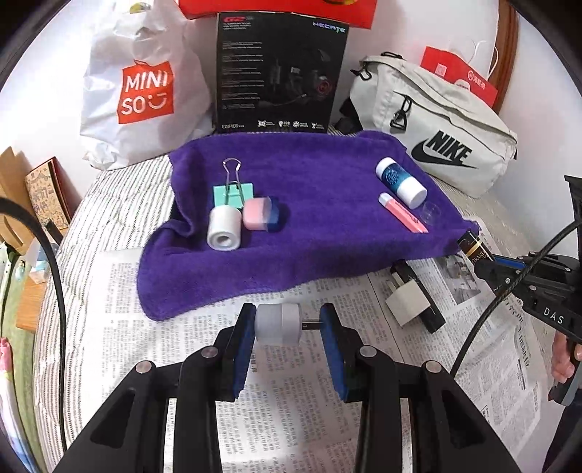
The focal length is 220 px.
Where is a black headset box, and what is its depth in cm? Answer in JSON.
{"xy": [277, 63], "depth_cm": 26.0}
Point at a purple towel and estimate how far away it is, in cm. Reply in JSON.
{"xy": [338, 232], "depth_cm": 22.3}
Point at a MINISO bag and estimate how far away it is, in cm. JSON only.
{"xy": [146, 96], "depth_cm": 19.2}
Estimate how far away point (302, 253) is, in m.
0.165
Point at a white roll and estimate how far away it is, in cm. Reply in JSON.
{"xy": [223, 237], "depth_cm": 18.5}
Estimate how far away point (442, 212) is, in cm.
24.5
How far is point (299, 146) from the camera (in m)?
0.295
